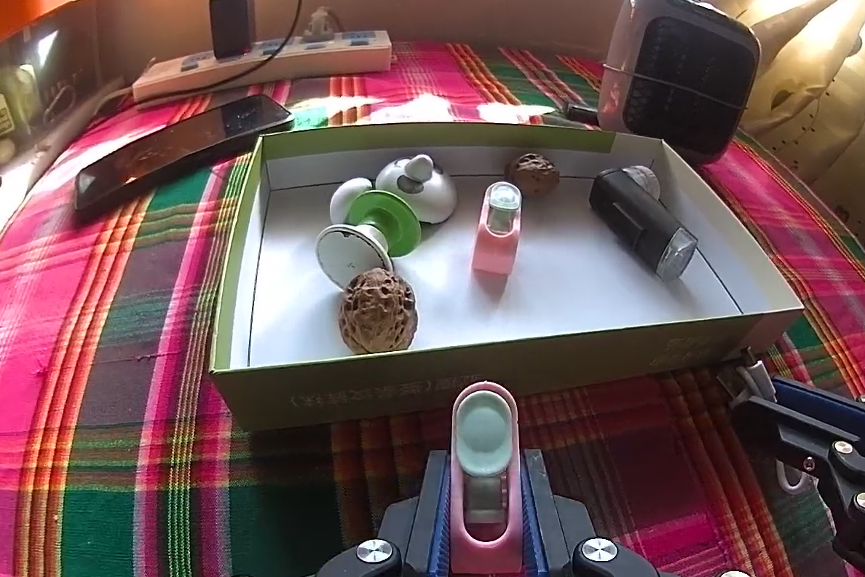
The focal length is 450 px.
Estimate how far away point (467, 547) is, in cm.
9.9
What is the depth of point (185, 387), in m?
0.141
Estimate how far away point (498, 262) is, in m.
0.186
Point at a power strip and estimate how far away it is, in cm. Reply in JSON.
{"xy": [351, 53], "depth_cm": 32.4}
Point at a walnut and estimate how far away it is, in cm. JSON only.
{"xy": [379, 312], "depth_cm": 14.0}
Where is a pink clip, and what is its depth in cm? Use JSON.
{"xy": [492, 549], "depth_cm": 9.9}
